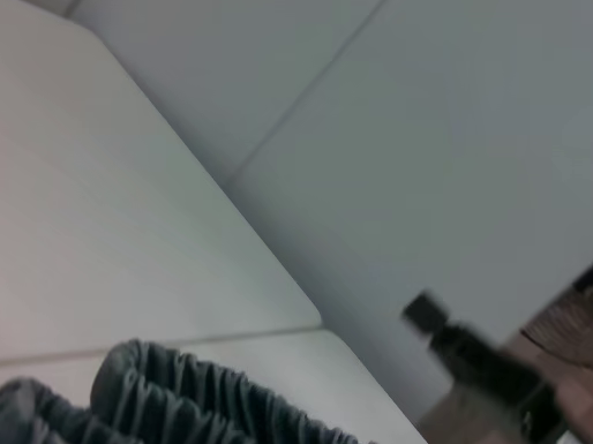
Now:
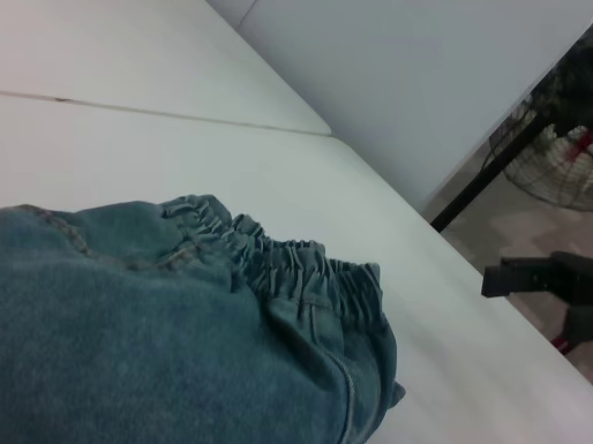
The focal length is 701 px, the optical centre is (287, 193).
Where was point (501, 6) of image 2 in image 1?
[524, 193]
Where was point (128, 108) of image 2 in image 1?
[37, 363]
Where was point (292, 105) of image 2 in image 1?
[273, 289]
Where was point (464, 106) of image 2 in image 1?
[477, 303]
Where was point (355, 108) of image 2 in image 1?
[349, 288]
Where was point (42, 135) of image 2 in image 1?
out of view
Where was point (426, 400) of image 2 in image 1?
out of view
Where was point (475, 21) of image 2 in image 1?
[493, 206]
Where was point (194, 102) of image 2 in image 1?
[140, 321]
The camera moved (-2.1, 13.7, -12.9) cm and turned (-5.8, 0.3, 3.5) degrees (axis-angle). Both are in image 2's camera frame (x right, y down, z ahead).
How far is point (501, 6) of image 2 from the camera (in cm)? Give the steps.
Match in image 1: (524, 193)
Lens distortion: small
Corrected for the turn = (524, 193) rotated by (5.8, -0.3, -3.5) degrees = (519, 107)
Parallax in y = 107 - 6 = 101 px
Pixels from centre = 107 - 193 = -86 px
Depth = (focal length · move down - pixels from centre · move ahead) / parallax = (701 · 13.7 - (-86) · (-12.9)) / 101 = (9603.7 - 1109.4) / 101 = 8494.3 / 101 = 84.1 cm
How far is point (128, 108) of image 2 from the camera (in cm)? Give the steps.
Match in image 1: (37, 363)
Lens distortion: small
Corrected for the turn = (37, 363) rotated by (5.8, -0.3, -3.5) degrees = (46, 304)
Parallax in y = 304 - 108 = 196 px
Pixels from centre = 304 - 193 = 111 px
Depth = (focal length · move down - pixels from centre · move ahead) / parallax = (701 · 13.7 - 111 · (-12.9)) / 196 = (9603.7 - (-1431.9)) / 196 = 11035.6 / 196 = 56.3 cm
